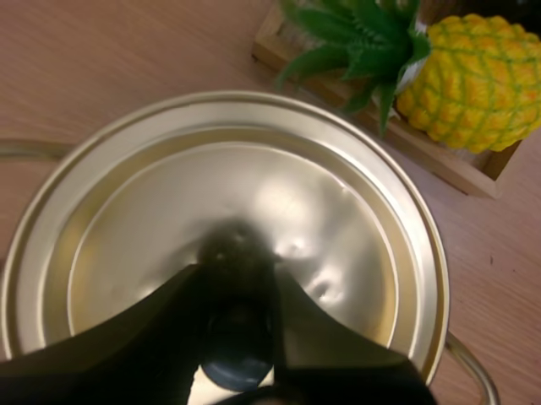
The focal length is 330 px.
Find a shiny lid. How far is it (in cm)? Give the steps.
Location: (254, 186)
Opposite edges: (23, 217), (441, 243)
Size in pixels = √((441 - 23)² + (243 - 217)²) = 419 px
Real size ≈ 16.2 cm
Depth = focal length × real size / size in pixels = 330 × 16.2 / 419 = 12.8 cm
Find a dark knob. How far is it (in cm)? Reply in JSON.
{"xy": [237, 359], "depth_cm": 10.7}
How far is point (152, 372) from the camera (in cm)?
7.6
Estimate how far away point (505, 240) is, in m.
0.216
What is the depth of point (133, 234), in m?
0.130
